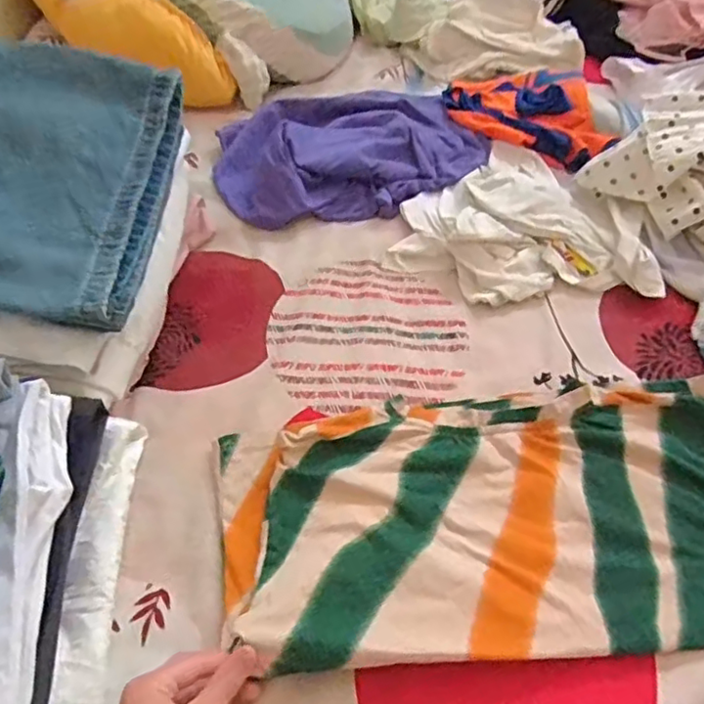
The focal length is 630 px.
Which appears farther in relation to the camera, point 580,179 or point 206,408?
point 580,179

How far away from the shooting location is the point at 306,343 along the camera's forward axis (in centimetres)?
69.5

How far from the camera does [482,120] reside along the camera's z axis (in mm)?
900

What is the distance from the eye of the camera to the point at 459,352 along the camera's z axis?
0.685m

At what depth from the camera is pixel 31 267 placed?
0.548m

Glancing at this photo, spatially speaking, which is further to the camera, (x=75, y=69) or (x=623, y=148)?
(x=623, y=148)

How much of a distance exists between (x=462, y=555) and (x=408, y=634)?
82 mm

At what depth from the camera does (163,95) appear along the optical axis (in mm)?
637

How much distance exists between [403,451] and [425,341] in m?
0.153

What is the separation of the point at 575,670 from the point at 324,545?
0.213 metres

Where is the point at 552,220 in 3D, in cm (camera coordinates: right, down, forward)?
(24.4, -16.0, 76.0)

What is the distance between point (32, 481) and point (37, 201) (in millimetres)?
270

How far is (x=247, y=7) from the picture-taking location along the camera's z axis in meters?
0.974

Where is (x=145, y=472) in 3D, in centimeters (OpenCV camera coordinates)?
(-19.4, 11.3, 58.7)

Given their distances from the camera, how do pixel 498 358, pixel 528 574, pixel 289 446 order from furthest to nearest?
pixel 498 358 > pixel 289 446 > pixel 528 574

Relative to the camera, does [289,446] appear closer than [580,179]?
Yes

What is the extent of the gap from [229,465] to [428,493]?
18.7 centimetres

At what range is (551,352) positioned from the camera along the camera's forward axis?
2.230 feet

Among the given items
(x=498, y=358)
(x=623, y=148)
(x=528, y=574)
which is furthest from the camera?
(x=623, y=148)

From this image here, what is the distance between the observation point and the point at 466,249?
2.456 ft

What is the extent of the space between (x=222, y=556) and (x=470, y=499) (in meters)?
0.224

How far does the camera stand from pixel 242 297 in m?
0.731

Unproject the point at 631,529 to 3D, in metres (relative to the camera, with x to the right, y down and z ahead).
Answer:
(0.241, 0.153, 0.539)
